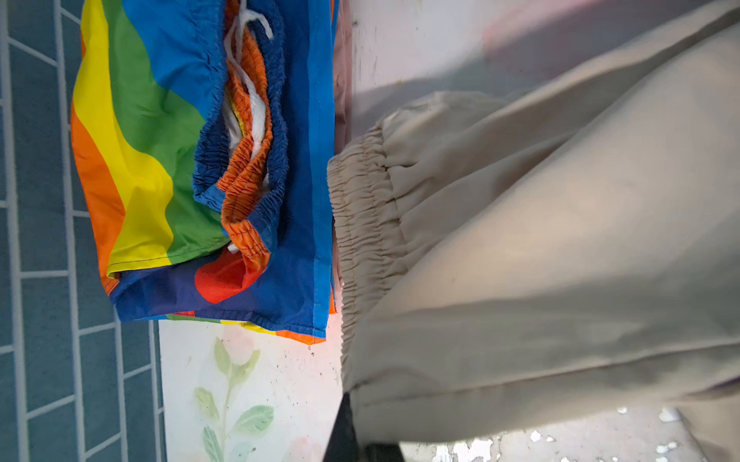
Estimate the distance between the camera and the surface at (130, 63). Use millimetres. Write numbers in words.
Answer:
one hundred eighty-three millimetres
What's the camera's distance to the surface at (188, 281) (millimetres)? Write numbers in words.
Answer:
two hundred sixteen millimetres
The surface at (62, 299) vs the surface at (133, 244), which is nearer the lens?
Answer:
the surface at (133, 244)
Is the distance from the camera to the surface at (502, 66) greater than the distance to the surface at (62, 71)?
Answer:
nope
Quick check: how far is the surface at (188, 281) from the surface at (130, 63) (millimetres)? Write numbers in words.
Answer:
one hundred fifty-three millimetres
